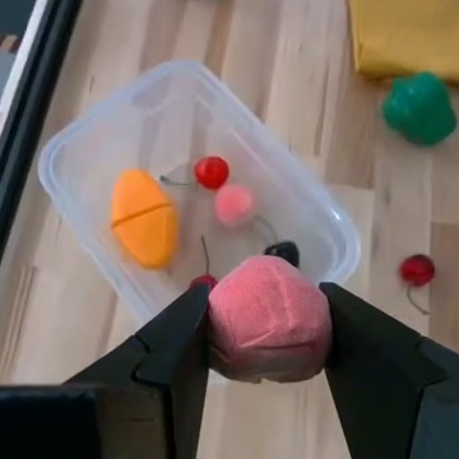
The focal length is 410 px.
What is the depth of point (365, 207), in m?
0.317
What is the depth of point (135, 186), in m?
0.288
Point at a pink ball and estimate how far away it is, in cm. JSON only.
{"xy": [235, 203], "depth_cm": 28.9}
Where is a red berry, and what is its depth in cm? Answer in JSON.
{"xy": [212, 170], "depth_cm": 31.0}
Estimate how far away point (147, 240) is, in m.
0.280
